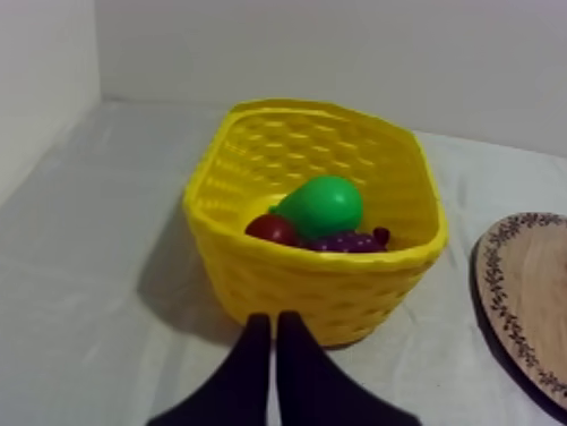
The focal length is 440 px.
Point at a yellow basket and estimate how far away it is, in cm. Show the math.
Position in the image: (336, 297)
Endpoints: (187, 185), (438, 255)
Size in the image = sqrt((438 - 187)^2 + (255 - 185)^2) = 261 px
Real size ≈ 18.2 cm
Depth = focal length * real size / size in the image = 440 * 18.2 / 261 = 30.7 cm
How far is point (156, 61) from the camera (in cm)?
64.3
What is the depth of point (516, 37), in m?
0.56
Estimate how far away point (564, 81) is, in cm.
57.6
